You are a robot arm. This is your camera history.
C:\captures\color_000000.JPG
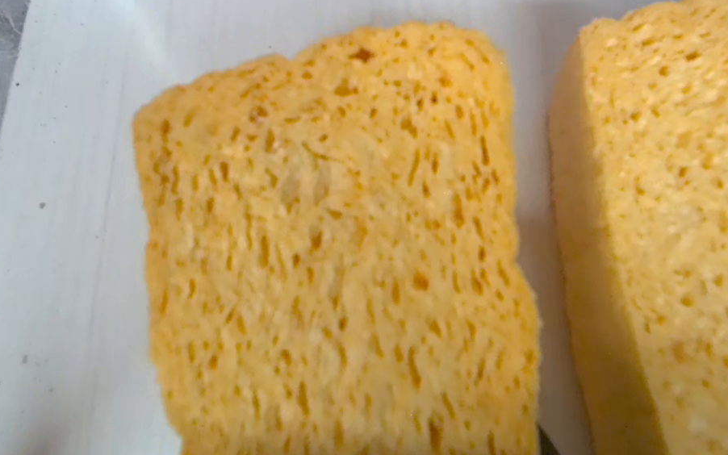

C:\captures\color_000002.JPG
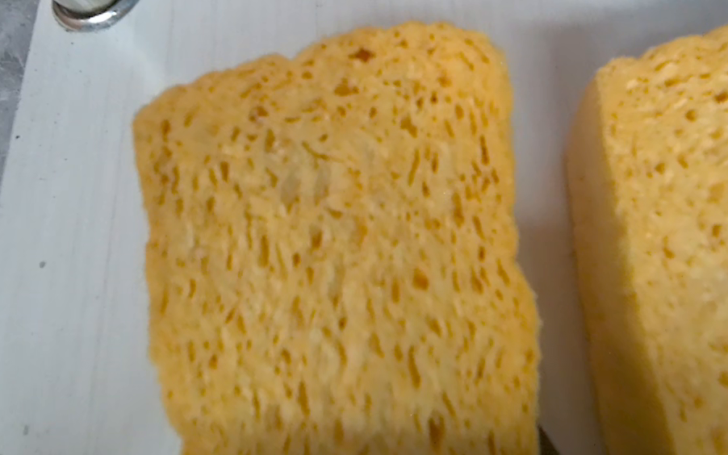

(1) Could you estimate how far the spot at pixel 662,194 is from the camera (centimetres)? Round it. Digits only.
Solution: 9
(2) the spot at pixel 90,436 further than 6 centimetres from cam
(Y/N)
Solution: Y
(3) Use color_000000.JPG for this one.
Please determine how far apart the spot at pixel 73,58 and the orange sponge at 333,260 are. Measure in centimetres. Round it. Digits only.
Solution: 13
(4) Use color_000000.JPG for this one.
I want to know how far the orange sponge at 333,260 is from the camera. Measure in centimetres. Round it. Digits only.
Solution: 7
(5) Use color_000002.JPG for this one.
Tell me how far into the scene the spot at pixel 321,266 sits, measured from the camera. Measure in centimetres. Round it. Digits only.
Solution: 7
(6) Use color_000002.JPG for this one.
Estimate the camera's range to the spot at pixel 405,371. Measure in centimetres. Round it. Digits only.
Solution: 7
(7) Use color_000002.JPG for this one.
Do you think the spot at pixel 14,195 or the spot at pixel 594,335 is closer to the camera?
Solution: spot at pixel 594,335
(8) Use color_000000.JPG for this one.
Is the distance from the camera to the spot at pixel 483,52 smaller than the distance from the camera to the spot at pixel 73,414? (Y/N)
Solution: Y
